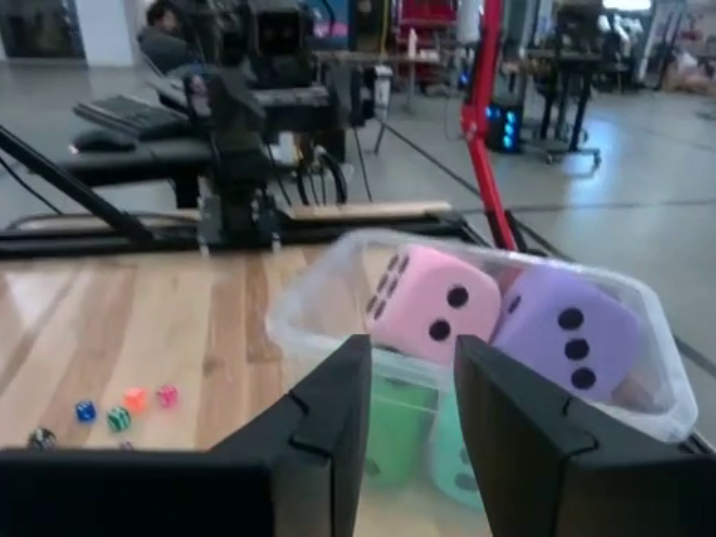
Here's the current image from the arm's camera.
estimated depth of point (439, 273): 0.347 meters.
more remote of point (561, 400) and point (651, 357): Point (651, 357).
more remote of point (399, 503) and point (598, 255): Point (598, 255).
camera proximity point (443, 54) vs point (575, 60): Point (575, 60).
Euclidean distance point (651, 357) to point (575, 60): 4.498 meters.
Distance (point (561, 400), point (399, 503)): 0.331 meters.
